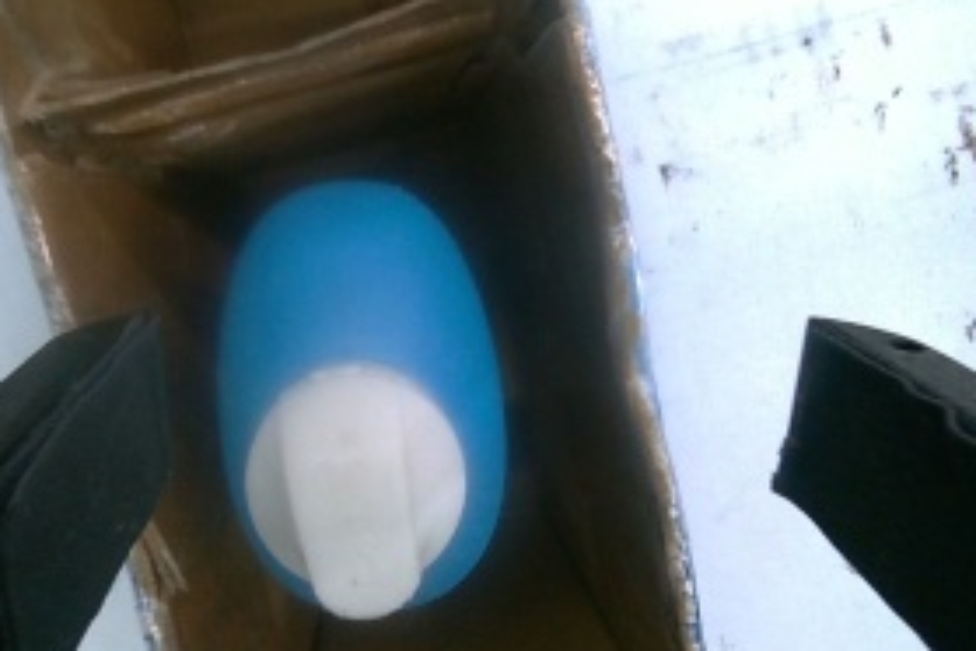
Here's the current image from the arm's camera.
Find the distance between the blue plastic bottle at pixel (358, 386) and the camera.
11.3 centimeters
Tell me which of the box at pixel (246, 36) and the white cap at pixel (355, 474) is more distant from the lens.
The box
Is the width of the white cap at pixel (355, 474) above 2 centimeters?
Yes
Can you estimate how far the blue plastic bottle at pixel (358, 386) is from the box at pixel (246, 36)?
21.6 centimeters
